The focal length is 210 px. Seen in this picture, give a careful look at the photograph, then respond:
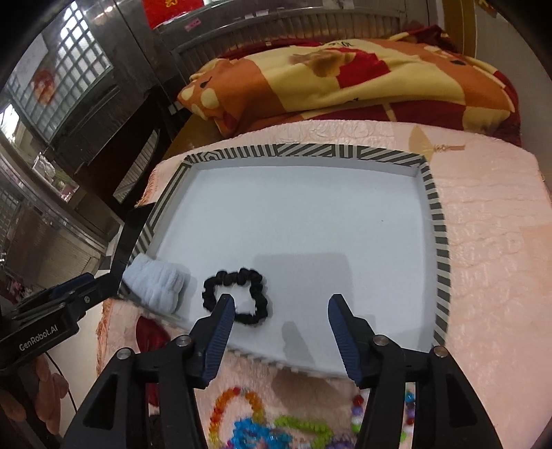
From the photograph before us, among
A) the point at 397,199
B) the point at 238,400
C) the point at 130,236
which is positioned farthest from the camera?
the point at 130,236

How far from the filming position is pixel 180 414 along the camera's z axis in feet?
0.134

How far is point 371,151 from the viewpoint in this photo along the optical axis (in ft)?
0.671

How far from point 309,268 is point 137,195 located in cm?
45.1

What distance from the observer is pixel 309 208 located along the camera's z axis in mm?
224

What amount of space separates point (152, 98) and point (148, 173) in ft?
0.762

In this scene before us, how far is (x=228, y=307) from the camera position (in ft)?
0.340

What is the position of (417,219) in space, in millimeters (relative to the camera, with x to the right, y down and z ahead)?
(145, -26, 187)

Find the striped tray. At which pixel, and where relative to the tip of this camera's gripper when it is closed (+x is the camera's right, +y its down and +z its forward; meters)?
[438, 220], offset (0.145, -0.058, 0.024)

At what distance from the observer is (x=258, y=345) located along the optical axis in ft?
0.566

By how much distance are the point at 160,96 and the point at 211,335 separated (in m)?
0.688

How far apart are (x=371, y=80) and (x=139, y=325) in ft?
1.408

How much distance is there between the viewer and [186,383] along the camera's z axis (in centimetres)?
5.3

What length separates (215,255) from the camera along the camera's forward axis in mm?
227

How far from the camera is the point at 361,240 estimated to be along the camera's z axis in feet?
0.636

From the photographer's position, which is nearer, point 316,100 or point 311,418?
point 311,418

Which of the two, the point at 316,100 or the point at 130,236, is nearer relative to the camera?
the point at 316,100

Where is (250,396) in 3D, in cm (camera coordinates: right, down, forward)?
(-2.4, 13.2, 15.1)
